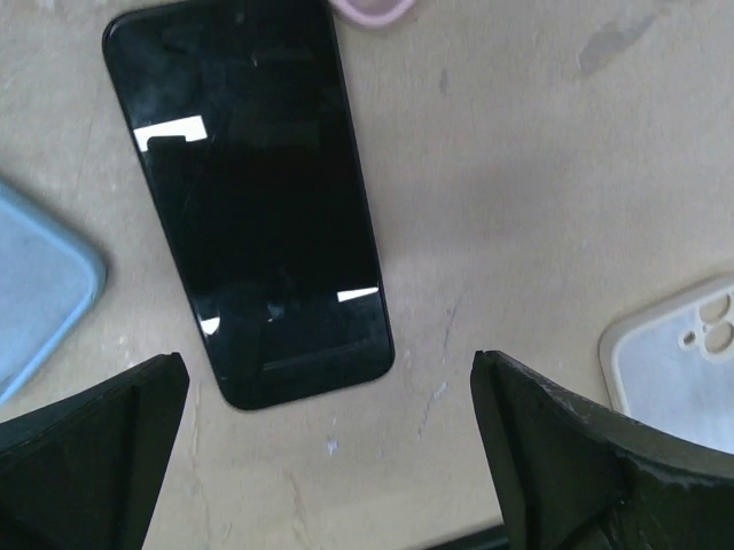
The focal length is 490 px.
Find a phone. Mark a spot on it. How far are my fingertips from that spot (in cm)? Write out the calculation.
Where the fingertips would meet: at (330, 363), depth ≈ 14.8 cm
Phone: at (225, 65), depth ≈ 15.4 cm
Forward = object depth - fingertip depth = 15.4 - 14.8 = 0.6 cm
Right of the fingertips ≈ -3.3 cm
Down from the fingertips ≈ -9.2 cm
Straight-line distance = √(forward² + right² + down²) = √(0.6² + (-3.3)² + (-9.2)²) = 9.8 cm
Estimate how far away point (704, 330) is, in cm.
23.0
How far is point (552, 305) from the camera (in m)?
0.21
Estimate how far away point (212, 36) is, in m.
0.15
